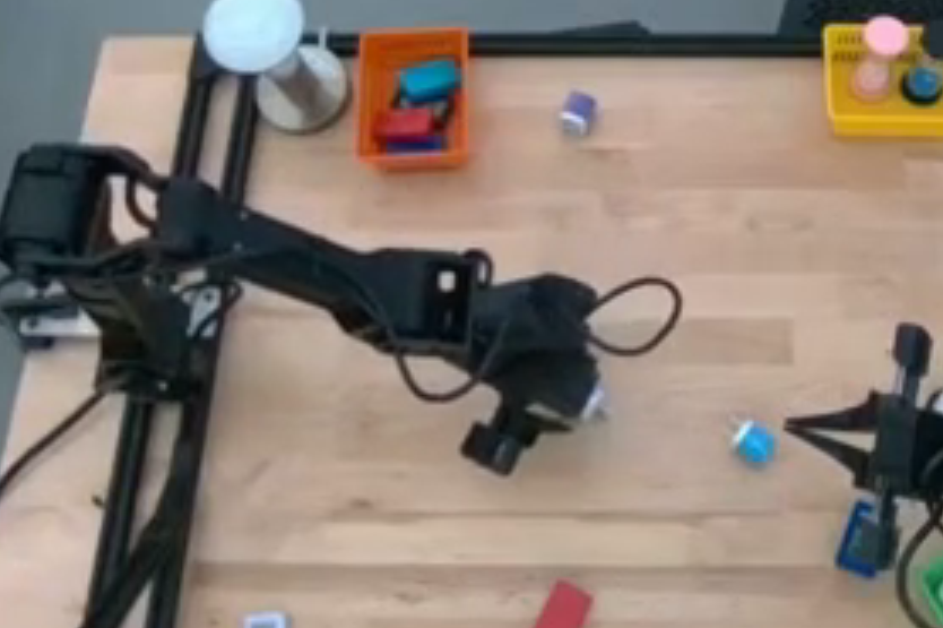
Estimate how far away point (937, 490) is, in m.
0.720
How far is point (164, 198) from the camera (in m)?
0.700
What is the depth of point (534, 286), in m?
0.828
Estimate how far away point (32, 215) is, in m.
0.674
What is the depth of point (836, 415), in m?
0.804
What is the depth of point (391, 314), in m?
0.798
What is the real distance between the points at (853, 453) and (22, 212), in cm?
57.8
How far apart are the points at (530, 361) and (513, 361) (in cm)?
1.4
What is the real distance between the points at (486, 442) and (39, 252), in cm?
39.5
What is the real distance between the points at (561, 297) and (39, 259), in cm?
36.4
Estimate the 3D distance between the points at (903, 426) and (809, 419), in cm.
10.4
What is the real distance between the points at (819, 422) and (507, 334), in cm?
24.7
